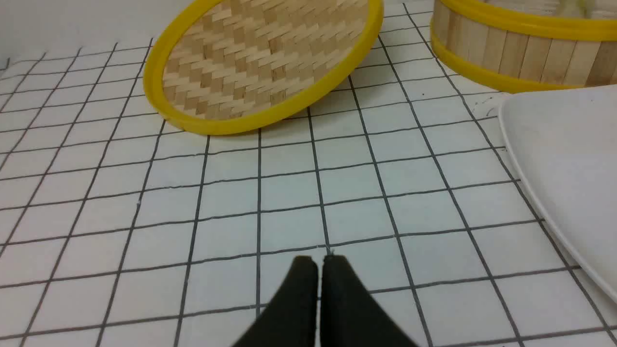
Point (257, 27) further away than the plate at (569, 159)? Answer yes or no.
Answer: Yes.
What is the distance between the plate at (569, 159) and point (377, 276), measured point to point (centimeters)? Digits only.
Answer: 17.4
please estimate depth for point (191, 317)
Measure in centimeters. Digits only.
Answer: 26.5
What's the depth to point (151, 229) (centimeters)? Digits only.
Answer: 32.3
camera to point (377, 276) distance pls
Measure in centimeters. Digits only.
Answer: 27.4
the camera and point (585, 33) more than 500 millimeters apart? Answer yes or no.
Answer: No.
